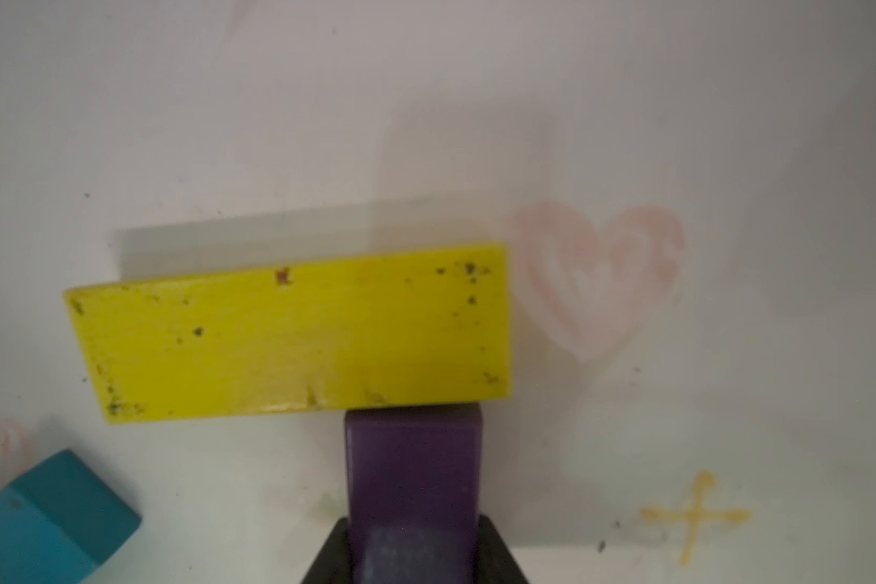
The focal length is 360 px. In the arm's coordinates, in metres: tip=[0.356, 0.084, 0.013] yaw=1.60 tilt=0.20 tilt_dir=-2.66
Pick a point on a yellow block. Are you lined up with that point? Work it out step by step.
Yellow block: at (384, 330)
Spot straight below the gripper: (415, 526)
Gap right in the picture ≈ -0.006 m
Gap up in the picture ≈ 0.054 m
Picture right, in the arm's axes = (cos(yaw), sin(yaw)) = (cos(1.60), sin(1.60)) = (-0.029, 1.000)
Picture up, in the arm's axes = (-sin(yaw), cos(yaw)) = (-1.000, -0.029)
Move = gap right × picture right + gap up × picture up = -0.006 × (-0.029, 1.000) + 0.054 × (-1.000, -0.029) = (-0.054, -0.008) m
New position = tip + move = (0.356, 0.084) + (-0.054, -0.008) = (0.302, 0.076) m
Length of the move = √((-0.054)² + (-0.008)²) = 0.055 m
Lined up (within 0.02 m)? 0.055 ≥ 0.02, so no
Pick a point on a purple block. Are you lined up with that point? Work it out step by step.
Purple block: at (412, 448)
Spot straight below the gripper: (415, 526)
Gap right in the picture ≈ 0.000 m
Gap up in the picture ≈ 0.031 m
Picture right, in the arm's axes = (cos(yaw), sin(yaw)) = (cos(1.60), sin(1.60)) = (-0.029, 1.000)
Picture up, in the arm's axes = (-sin(yaw), cos(yaw)) = (-1.000, -0.029)
Move = gap right × picture right + gap up × picture up = 0.000 × (-0.029, 1.000) + 0.031 × (-1.000, -0.029) = (-0.031, -0.001) m
New position = tip + move = (0.356, 0.084) + (-0.031, -0.001) = (0.325, 0.083) m
Length of the move = √((-0.031)² + (-0.001)²) = 0.031 m
Lined up (within 0.02 m)? 0.031 ≥ 0.02, so no
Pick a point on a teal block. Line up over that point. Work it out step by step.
Teal block: at (52, 527)
Spot straight below the gripper: (415, 526)
Gap right in the picture ≈ -0.094 m
Gap up in the picture ≈ 0.002 m
Picture right, in the arm's axes = (cos(yaw), sin(yaw)) = (cos(1.60), sin(1.60)) = (-0.029, 1.000)
Picture up, in the arm's axes = (-sin(yaw), cos(yaw)) = (-1.000, -0.029)
Move = gap right × picture right + gap up × picture up = -0.094 × (-0.029, 1.000) + 0.002 × (-1.000, -0.029) = (0.001, -0.094) m
New position = tip + move = (0.356, 0.084) + (0.001, -0.094) = (0.357, -0.010) m
Length of the move = √(0.001² + (-0.094)²) = 0.094 m
Lined up before moving (within 0.02 m)? 0.094 ≥ 0.02, so no
